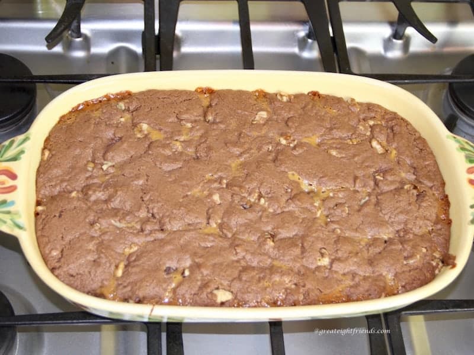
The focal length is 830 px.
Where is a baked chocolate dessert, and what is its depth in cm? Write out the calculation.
Pixel: (240, 200)
Endpoints: (39, 191), (448, 206)
Size in pixels = √((448 − 39)² + (206 − 191)²) = 409 px
Physical size ≈ 32.0 cm
Distance = focal length × physical size ÷ size in pixels = 830 × 32.0 ÷ 409 = 64.9 cm
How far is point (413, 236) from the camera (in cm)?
64.4
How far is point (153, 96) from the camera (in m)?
0.70
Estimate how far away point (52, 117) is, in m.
0.68
